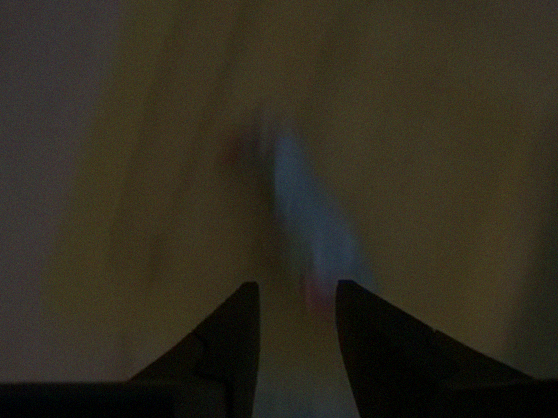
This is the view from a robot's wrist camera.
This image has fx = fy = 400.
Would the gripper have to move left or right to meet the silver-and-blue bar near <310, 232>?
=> right
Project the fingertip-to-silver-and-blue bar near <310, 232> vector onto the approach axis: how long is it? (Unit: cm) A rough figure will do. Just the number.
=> 11
